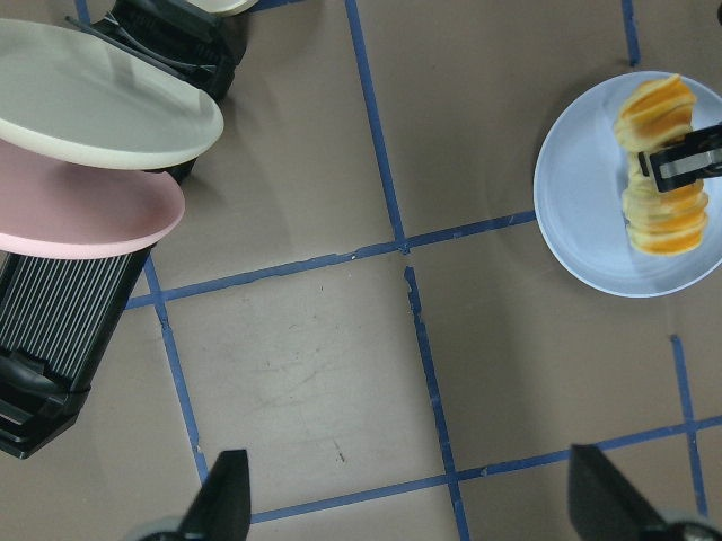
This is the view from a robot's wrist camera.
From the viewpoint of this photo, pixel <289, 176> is 0.49 metres away.
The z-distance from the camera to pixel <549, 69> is 0.48 metres.
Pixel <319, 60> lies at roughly 0.48 metres from the camera.
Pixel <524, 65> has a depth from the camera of 0.48 metres.
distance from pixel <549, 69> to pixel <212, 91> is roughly 0.31 metres
